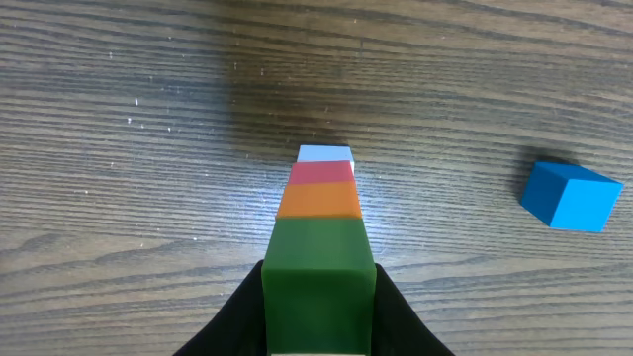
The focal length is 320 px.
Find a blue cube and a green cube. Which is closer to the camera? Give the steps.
Blue cube: at (570, 196), depth ~ 14.9 cm
Green cube: at (319, 267), depth ~ 7.4 cm
Depths: 7.4 < 14.9
Answer: green cube
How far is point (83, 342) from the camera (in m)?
0.220
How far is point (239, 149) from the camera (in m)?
0.170
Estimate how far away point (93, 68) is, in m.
0.157
